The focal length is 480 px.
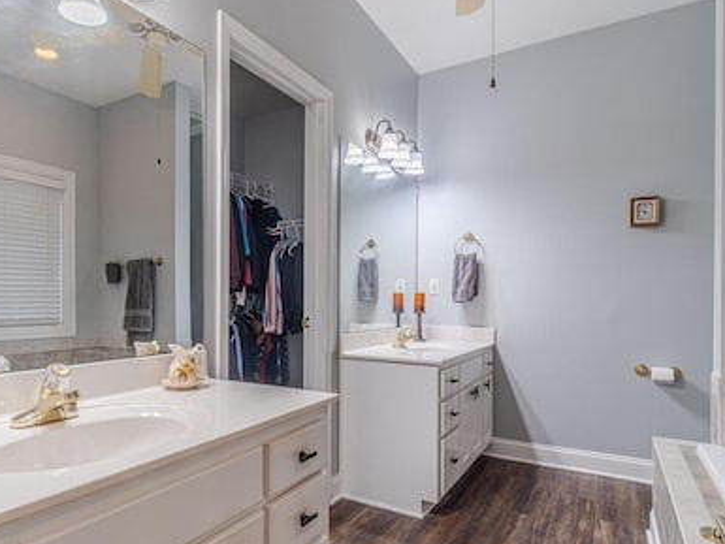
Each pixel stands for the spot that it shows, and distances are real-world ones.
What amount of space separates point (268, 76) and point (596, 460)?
9.39 feet

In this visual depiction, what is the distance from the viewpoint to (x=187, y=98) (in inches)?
63.6

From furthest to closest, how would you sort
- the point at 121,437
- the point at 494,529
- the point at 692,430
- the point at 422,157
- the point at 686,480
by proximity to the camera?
1. the point at 422,157
2. the point at 692,430
3. the point at 494,529
4. the point at 686,480
5. the point at 121,437

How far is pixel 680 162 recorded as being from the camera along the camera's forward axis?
2.96 m

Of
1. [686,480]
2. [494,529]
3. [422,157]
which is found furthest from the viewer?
[422,157]

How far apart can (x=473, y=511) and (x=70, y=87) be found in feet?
8.20

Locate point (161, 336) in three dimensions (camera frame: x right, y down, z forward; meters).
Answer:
(-0.67, 0.21, 1.48)

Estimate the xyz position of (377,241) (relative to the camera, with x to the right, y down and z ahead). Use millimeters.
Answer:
(71, -180, 3040)

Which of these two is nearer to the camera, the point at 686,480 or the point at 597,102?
the point at 686,480

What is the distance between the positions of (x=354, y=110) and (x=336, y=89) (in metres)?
0.23

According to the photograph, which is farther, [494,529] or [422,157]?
[422,157]

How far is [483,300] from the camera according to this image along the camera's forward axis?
337 cm

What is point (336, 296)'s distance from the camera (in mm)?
2538

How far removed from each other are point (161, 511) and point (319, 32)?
227 centimetres

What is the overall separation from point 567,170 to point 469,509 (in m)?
2.12

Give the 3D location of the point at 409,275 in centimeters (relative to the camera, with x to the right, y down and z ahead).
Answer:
(30, 4, 343)

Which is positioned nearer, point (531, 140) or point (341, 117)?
point (341, 117)

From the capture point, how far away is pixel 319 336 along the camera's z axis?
2423mm

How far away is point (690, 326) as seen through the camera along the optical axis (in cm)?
288

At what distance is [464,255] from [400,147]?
861 millimetres

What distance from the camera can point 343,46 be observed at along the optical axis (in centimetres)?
263

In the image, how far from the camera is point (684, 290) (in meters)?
2.90

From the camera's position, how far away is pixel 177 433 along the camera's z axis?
3.47ft
